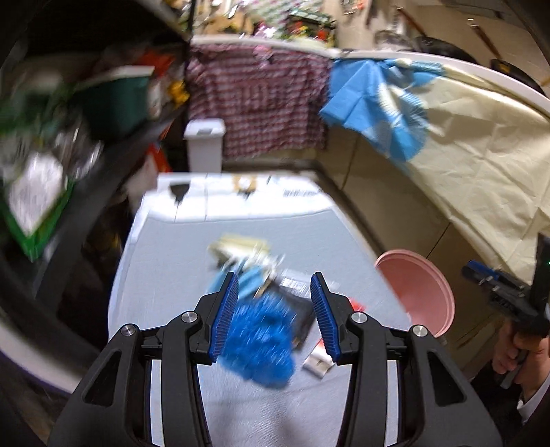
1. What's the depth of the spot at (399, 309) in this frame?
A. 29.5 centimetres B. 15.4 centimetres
A. 29.5 centimetres
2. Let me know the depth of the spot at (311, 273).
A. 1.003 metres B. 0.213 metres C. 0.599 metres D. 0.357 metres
D. 0.357 metres
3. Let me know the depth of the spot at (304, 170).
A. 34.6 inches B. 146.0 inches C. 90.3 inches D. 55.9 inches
D. 55.9 inches
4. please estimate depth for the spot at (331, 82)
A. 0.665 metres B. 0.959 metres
B. 0.959 metres
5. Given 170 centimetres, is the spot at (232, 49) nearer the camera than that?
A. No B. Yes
B. Yes
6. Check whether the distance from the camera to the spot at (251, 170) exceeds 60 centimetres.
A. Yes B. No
A. Yes
